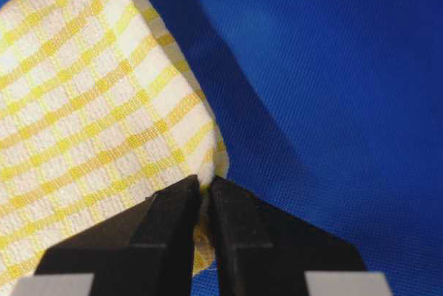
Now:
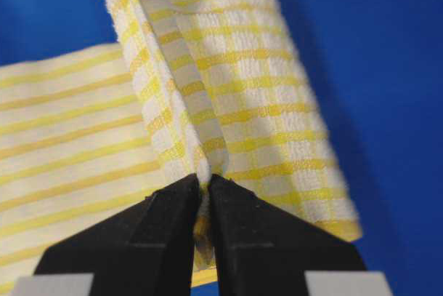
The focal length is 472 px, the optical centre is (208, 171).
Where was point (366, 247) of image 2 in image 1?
out of view
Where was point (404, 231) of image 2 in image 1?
out of view
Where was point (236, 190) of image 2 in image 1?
on the gripper
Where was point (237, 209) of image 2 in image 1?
on the gripper
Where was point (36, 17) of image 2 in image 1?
out of view
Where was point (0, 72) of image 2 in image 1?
out of view
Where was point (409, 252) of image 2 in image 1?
out of view
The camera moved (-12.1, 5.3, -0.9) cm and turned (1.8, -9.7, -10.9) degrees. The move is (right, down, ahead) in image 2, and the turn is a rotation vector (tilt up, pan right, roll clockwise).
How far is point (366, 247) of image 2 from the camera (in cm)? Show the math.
Same point in image 1: out of view, so can't triangulate
Estimated depth ≈ 20.6 cm
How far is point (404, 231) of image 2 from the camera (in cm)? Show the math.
Same point in image 1: out of view, so can't triangulate
Estimated depth ≈ 20.5 cm
